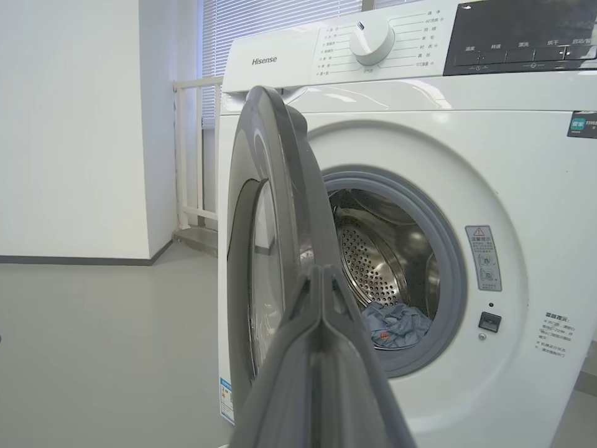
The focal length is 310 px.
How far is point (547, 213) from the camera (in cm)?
30.2
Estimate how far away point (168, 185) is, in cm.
163.0
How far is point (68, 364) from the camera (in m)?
0.84
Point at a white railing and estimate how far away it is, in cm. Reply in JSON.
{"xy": [185, 210], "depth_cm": 171.4}
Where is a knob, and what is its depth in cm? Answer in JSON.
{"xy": [370, 38], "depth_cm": 37.6}
